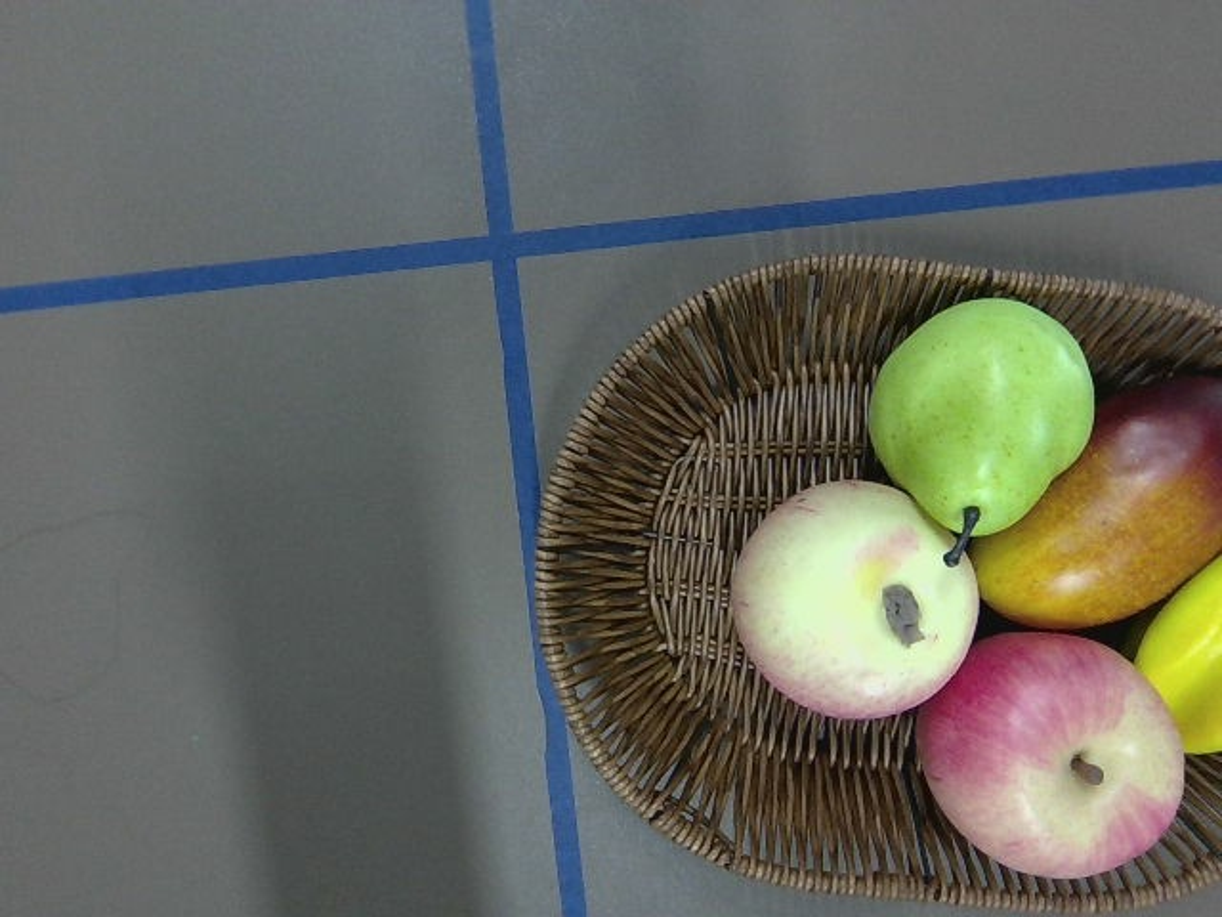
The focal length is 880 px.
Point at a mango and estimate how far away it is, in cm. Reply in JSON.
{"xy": [1117, 518], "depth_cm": 29.0}
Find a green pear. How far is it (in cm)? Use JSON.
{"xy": [980, 411], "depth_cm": 28.1}
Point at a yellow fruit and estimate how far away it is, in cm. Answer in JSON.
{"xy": [1186, 660], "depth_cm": 29.3}
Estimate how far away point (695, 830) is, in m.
0.32
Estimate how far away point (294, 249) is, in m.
0.36
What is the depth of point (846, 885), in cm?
30.8
